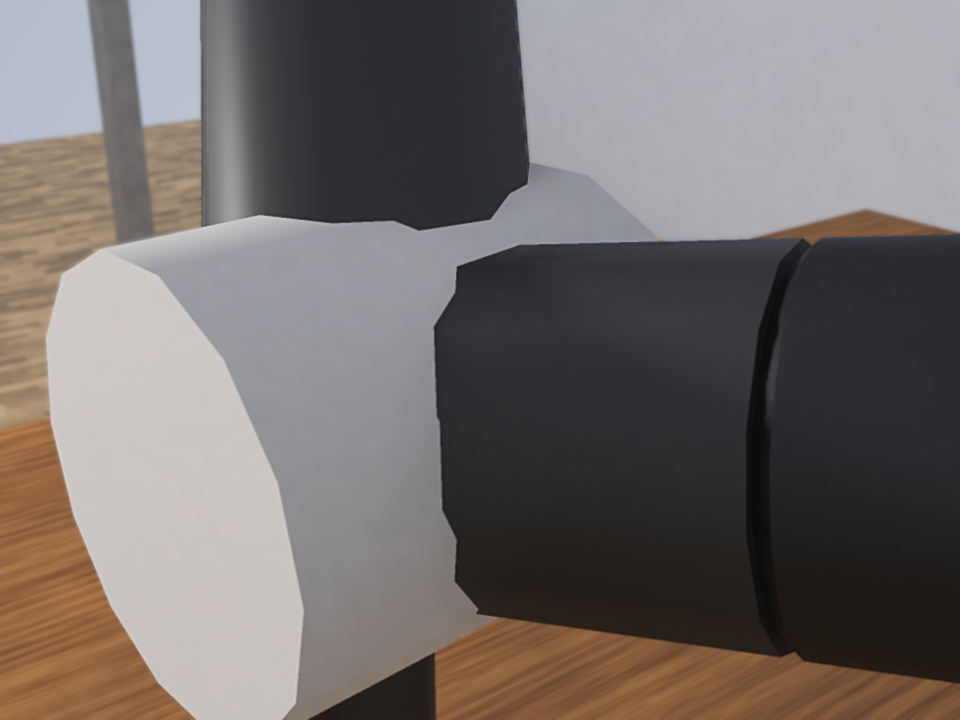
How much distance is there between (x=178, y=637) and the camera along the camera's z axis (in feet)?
0.595

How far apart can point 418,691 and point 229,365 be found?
26.6 centimetres

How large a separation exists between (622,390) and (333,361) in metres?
0.037

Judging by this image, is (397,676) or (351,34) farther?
(397,676)

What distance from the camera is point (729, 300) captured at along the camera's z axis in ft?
0.489

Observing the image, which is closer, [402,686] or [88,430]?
[88,430]

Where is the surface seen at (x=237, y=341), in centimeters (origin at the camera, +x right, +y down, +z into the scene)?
(-3.0, -0.2, 14.9)

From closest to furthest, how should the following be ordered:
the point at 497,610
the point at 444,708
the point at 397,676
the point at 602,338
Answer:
1. the point at 602,338
2. the point at 497,610
3. the point at 397,676
4. the point at 444,708

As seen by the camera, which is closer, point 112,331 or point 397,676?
point 112,331

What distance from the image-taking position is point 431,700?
0.402m

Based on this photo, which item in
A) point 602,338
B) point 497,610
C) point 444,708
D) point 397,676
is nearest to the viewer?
point 602,338

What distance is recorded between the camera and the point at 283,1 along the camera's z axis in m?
0.189

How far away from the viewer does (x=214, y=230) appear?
174 mm

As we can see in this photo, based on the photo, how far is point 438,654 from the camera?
1.821 ft

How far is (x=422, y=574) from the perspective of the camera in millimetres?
162

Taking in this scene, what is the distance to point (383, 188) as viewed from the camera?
17.9 cm

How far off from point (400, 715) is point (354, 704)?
0.69 inches

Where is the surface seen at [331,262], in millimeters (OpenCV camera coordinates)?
(-21, -14, 166)

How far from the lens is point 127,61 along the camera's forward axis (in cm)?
318.9

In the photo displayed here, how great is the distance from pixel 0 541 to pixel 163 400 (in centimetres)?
54.1

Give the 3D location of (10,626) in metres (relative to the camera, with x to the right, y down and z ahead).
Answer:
(-0.227, 0.129, 0.576)

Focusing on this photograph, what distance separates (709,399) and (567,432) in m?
0.019

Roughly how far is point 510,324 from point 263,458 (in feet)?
0.124
